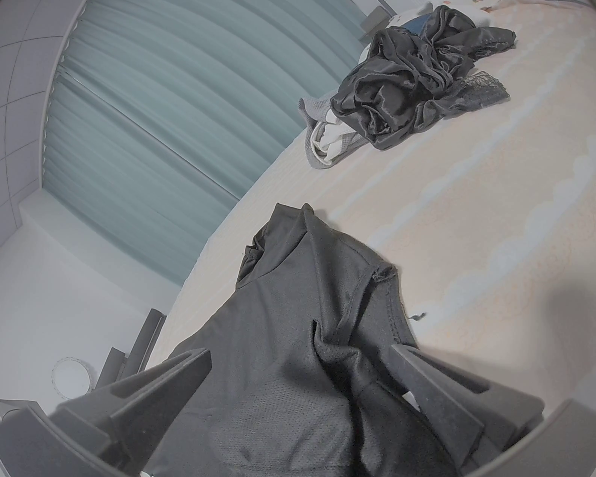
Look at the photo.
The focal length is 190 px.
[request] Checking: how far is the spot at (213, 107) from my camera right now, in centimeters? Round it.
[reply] Around 119 centimeters.
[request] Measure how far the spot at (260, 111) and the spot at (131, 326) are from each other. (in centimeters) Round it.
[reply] Around 252 centimeters.
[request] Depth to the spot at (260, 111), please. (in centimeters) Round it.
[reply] Around 123 centimeters.
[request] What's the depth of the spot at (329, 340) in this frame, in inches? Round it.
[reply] Around 4 inches.
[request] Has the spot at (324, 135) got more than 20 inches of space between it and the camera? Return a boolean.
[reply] False
